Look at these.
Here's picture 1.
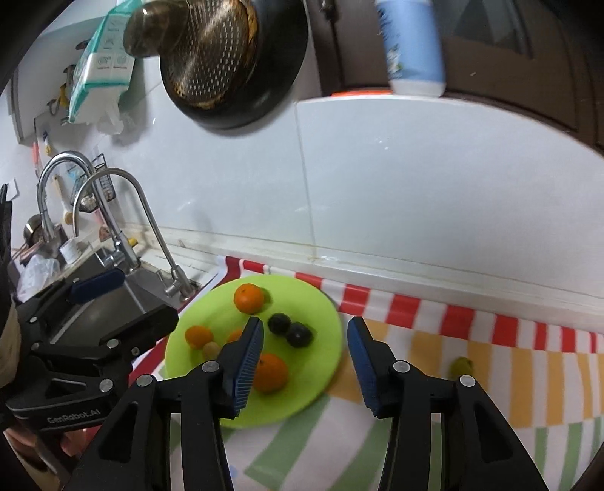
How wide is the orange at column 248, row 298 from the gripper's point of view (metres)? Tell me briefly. Around 0.041 metres across.
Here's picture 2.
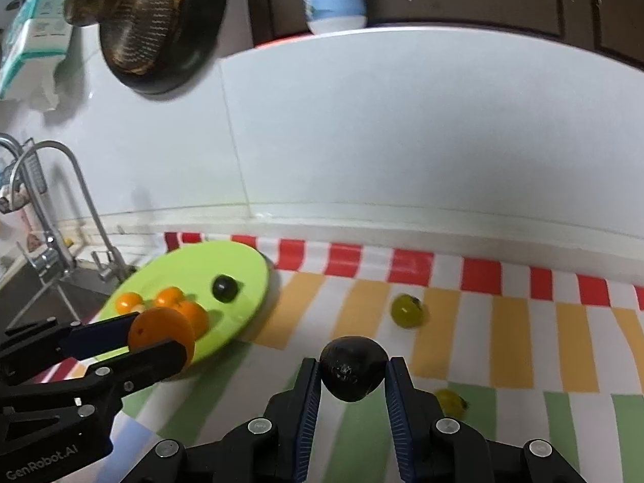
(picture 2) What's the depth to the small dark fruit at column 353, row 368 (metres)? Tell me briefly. Close to 0.115 metres.
